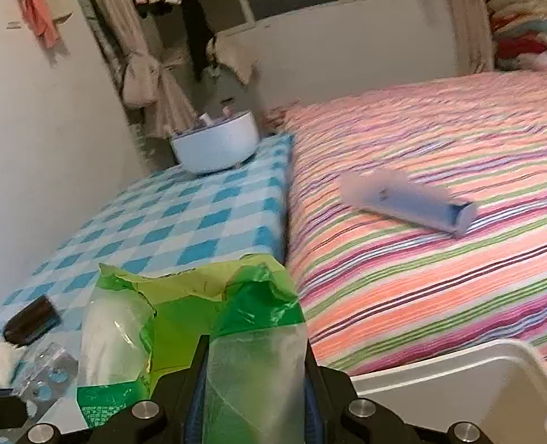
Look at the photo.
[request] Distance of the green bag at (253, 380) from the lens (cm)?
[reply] 8.8 cm
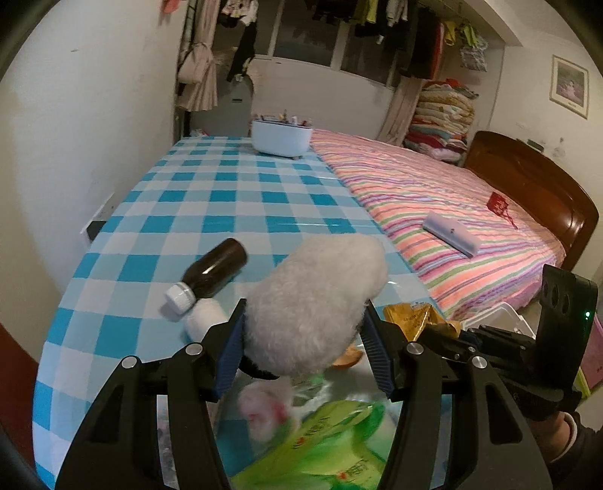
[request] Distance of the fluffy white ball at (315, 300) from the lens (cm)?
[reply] 9.1 cm
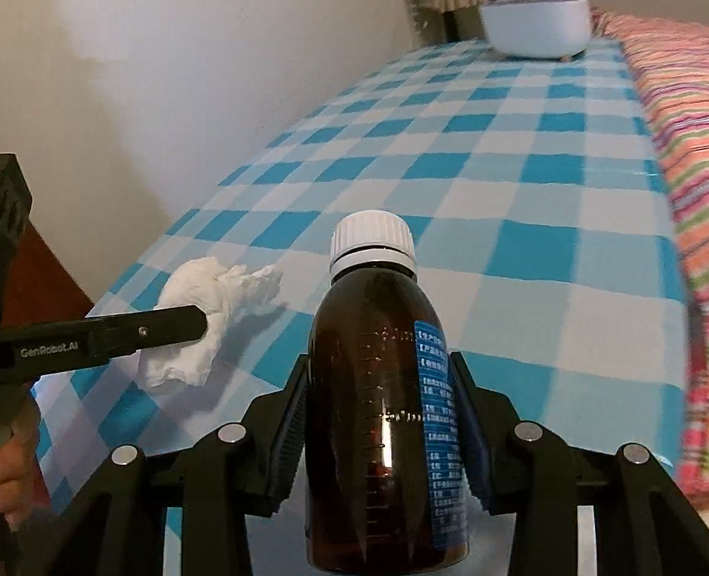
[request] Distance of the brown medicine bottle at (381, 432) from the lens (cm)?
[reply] 8.1 cm
